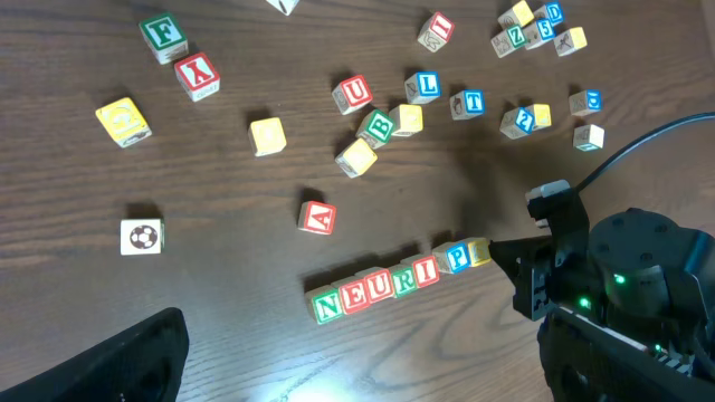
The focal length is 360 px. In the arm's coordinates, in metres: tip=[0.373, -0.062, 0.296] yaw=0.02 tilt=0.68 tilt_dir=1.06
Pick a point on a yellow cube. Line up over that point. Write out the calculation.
Yellow cube: at (266, 134)
Spot straight below the gripper: (245, 265)
Gap right in the image ≈ 0.011 m
Gap up in the image ≈ 0.132 m
Image right, in the arm's axes = (cos(yaw), sin(yaw)) = (cos(0.02), sin(0.02)) = (1.000, 0.020)
Image up, in the arm's axes = (-sin(yaw), cos(yaw)) = (-0.020, 1.000)
Move = gap right × image right + gap up × image up = 0.011 × (1.000, 0.020) + 0.132 × (-0.020, 1.000) = (0.008, 0.132) m
Target = tip + move = (0.373, -0.062) + (0.008, 0.132) = (0.381, 0.070) m
Length of the move = √(0.008² + 0.132²) = 0.132 m
Lined up already (within 0.02 m)? 0.132 ≥ 0.02, so no
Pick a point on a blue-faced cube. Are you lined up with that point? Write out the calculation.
Blue-faced cube: at (422, 89)
Spot straight below the gripper: (245, 265)
Gap right in the image ≈ 0.190 m
Gap up in the image ≈ 0.208 m
Image right, in the arm's axes = (cos(yaw), sin(yaw)) = (cos(0.02), sin(0.02)) = (1.000, 0.020)
Image up, in the arm's axes = (-sin(yaw), cos(yaw)) = (-0.020, 1.000)
Move = gap right × image right + gap up × image up = 0.190 × (1.000, 0.020) + 0.208 × (-0.020, 1.000) = (0.186, 0.212) m
Target = tip + move = (0.373, -0.062) + (0.186, 0.212) = (0.559, 0.150) m
Length of the move = √(0.186² + 0.212²) = 0.282 m
Lined up (within 0.02 m)? 0.282 ≥ 0.02, so no
